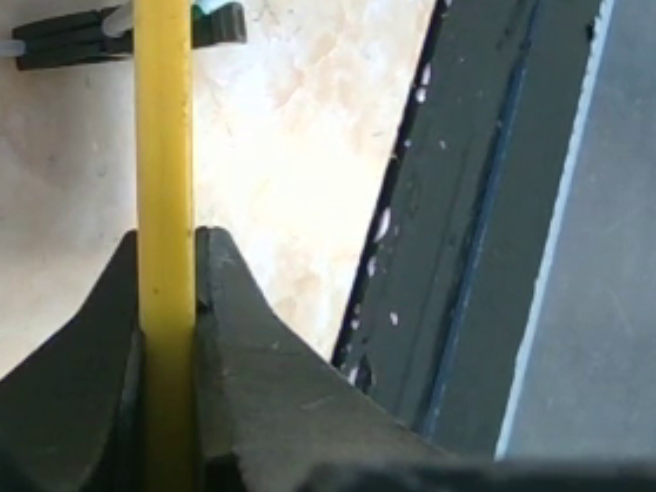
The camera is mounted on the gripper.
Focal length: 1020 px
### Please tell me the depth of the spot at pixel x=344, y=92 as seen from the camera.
401 mm.

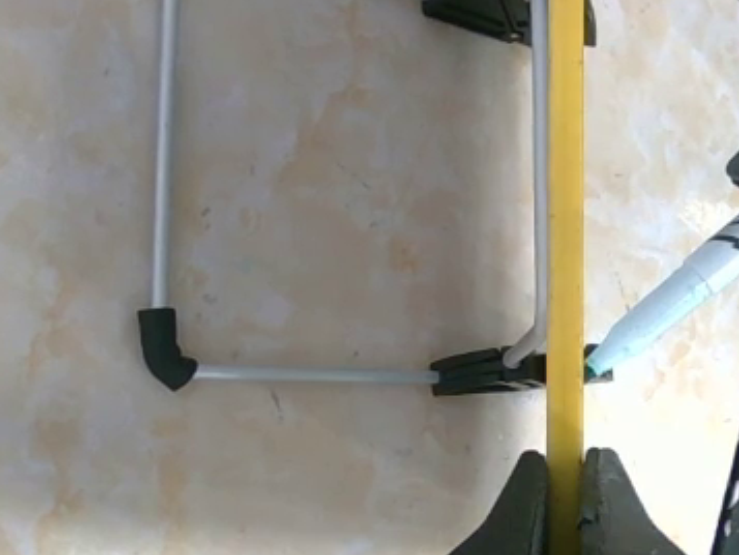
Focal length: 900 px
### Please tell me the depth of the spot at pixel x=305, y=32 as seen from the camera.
336 mm.

